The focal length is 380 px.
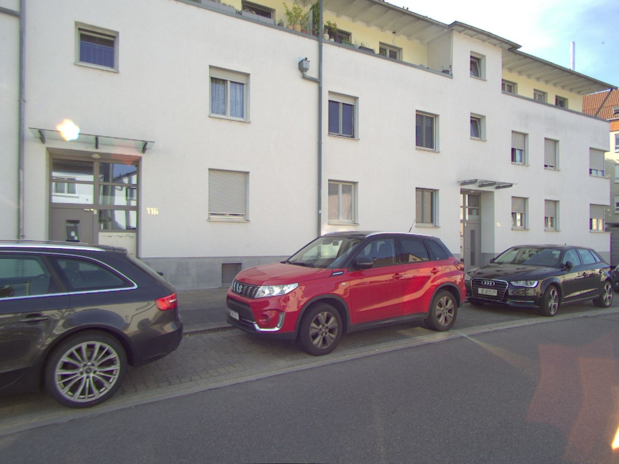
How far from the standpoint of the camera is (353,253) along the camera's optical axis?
17.7ft

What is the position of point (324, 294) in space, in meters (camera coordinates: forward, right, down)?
(5.19, 0.20, 0.82)

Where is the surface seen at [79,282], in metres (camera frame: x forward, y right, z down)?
(3.41, -2.12, 0.44)

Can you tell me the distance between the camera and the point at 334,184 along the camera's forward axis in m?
12.6

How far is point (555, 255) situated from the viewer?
28.1 feet

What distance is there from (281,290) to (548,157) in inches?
733

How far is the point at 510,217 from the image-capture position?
17.3m

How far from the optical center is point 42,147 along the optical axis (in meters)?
8.56

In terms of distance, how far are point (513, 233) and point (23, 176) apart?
17.6 metres

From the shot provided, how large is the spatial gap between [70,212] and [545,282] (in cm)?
1084

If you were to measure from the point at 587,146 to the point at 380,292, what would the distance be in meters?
20.5

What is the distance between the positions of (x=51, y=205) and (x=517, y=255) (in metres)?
11.8

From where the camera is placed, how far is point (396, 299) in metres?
5.78

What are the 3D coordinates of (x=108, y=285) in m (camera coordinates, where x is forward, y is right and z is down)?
(3.55, -1.93, 0.49)

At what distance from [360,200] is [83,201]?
8222 mm

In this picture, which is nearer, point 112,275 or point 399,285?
point 112,275

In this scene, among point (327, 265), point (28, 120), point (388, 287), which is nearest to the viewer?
point (327, 265)

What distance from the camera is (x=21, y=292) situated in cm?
374

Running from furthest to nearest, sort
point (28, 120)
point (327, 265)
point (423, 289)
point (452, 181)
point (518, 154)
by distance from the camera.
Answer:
point (518, 154) > point (452, 181) > point (28, 120) > point (423, 289) > point (327, 265)

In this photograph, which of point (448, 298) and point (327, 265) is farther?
point (448, 298)

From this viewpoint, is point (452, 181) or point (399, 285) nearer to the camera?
point (399, 285)

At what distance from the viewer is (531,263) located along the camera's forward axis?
8301mm

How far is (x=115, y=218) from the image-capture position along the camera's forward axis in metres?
11.1
